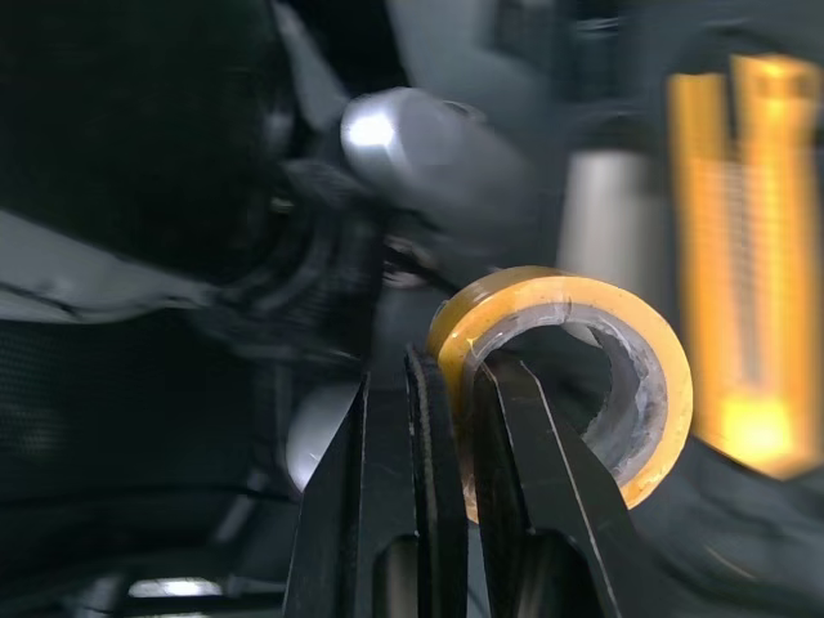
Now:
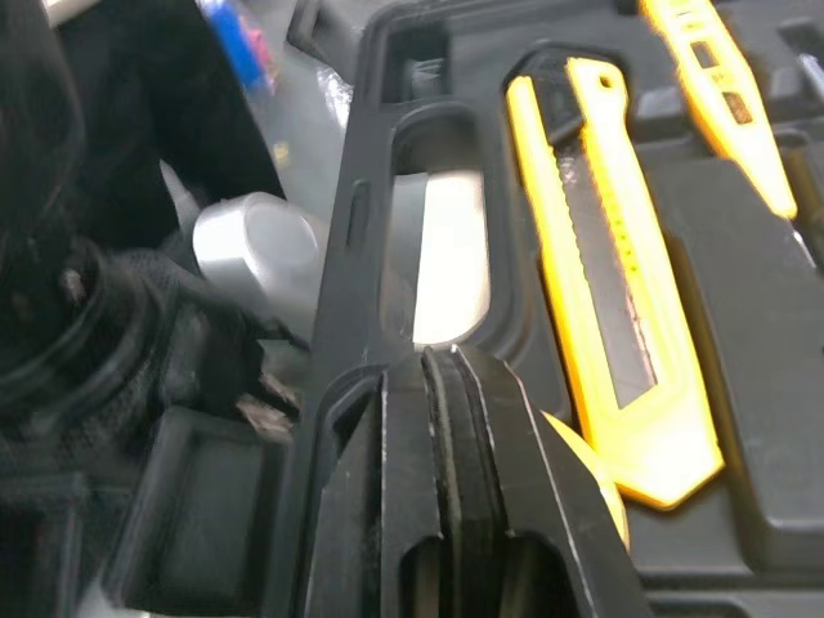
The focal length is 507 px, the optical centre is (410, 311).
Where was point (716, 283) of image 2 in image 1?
out of view
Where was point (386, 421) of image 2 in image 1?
on the gripper
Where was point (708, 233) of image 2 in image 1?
out of view
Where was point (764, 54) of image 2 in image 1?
out of view
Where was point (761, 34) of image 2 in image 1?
out of view
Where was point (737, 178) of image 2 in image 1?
out of view
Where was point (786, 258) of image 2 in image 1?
out of view
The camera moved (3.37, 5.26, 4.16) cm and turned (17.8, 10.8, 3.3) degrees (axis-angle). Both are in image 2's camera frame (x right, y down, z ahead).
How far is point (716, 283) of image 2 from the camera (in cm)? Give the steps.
In image 1: out of view, so can't triangulate
Estimated depth: about 10.5 cm
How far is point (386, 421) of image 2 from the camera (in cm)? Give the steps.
In image 1: it moves with the camera, so can't triangulate
Estimated depth: about 6.9 cm
